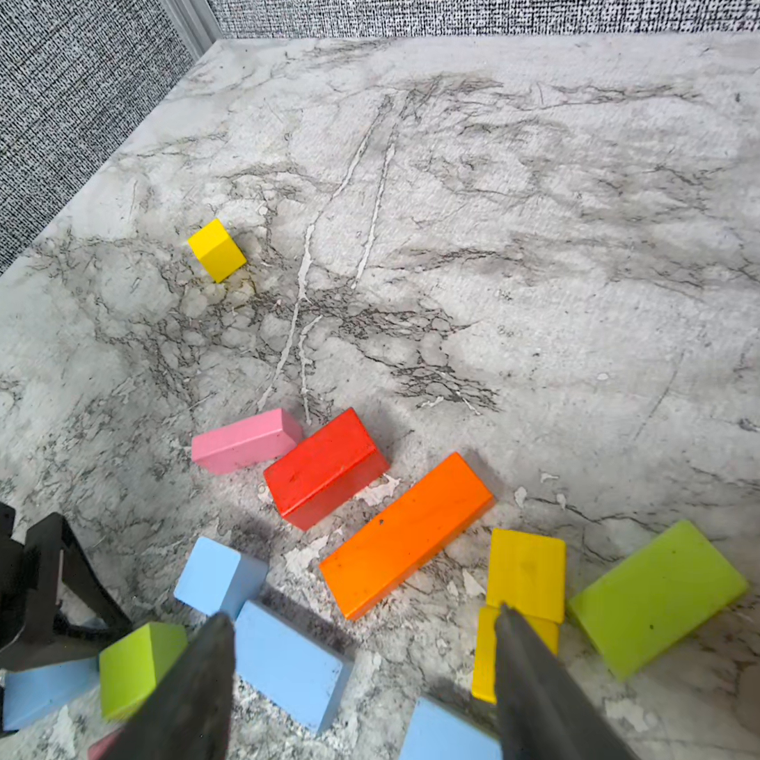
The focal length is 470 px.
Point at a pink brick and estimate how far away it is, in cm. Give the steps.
Location: (263, 438)
Endpoints: (194, 461), (300, 426)
Span in pixels = sqrt((300 - 194)^2 + (461 - 426)^2) = 112 px
Physical span ≈ 6.7 cm
Depth = focal length * physical span / span in pixels = 470 * 6.7 / 112 = 28.1 cm
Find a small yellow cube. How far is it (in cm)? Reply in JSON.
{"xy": [211, 243], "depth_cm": 38.1}
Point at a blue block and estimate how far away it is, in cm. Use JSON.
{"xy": [291, 667], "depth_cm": 22.1}
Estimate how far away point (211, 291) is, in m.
0.399
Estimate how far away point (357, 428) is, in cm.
25.4
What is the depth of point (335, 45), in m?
0.537
